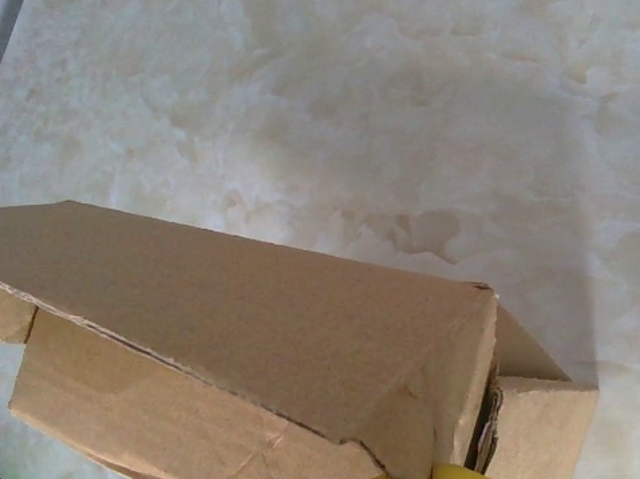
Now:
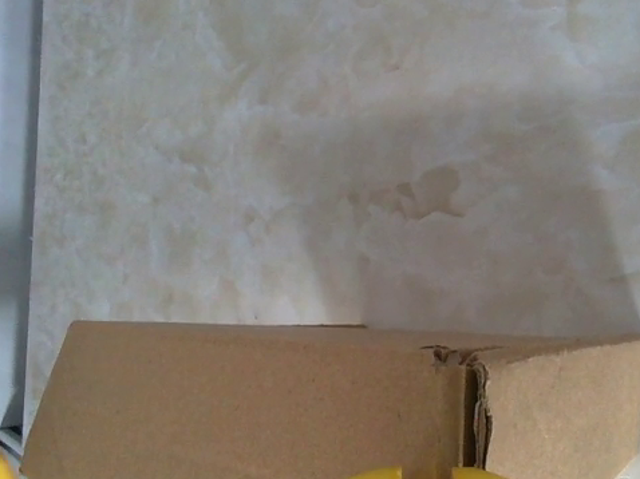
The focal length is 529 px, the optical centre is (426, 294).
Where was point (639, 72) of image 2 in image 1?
out of view
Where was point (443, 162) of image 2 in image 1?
[448, 207]
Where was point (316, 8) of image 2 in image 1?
[357, 21]
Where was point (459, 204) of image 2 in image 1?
[454, 251]
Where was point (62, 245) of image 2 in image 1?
[4, 167]
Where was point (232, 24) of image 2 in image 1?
[264, 6]
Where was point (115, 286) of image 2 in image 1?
hidden
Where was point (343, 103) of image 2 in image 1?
[361, 120]
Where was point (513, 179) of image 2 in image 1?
[512, 243]
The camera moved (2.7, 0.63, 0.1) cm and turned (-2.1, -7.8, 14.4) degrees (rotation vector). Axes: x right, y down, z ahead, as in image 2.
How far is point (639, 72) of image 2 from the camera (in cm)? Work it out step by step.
In image 1: out of view, so can't triangulate
Estimated depth: about 22.1 cm
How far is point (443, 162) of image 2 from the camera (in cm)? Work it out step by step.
In image 1: (448, 207)
Lens distortion: small
Without the rotation = (448, 207) rotated by (2.1, 7.8, -14.4) degrees = (495, 174)
Shift in x = 495 - 443 = 52 px
Pixels from centre = 495 - 426 = 69 px
Depth = (focal length * move right - pixels from centre * move ahead) / shift = (529 * 2.7 - 69 * 0.1) / 52 = (1428.3 - 6.9) / 52 = 1421.4 / 52 = 27.3 cm
